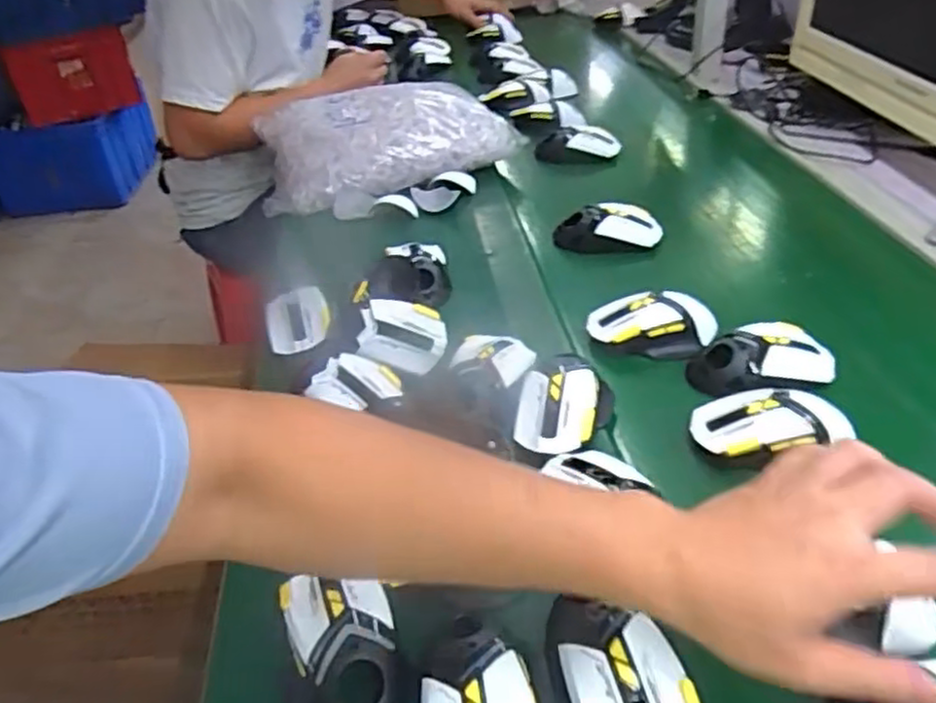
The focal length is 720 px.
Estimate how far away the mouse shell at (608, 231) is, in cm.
81.9
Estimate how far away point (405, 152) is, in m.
0.995
